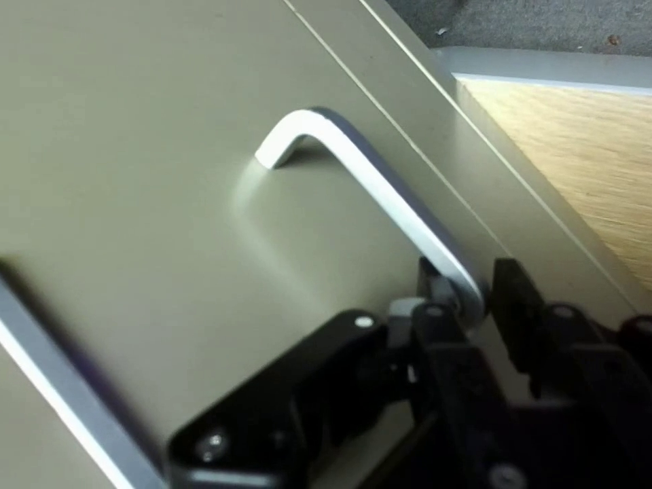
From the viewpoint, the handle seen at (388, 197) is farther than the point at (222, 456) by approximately 7 cm.
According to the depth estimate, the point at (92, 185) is 14 cm from the camera.
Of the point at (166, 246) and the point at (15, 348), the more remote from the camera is the point at (166, 246).
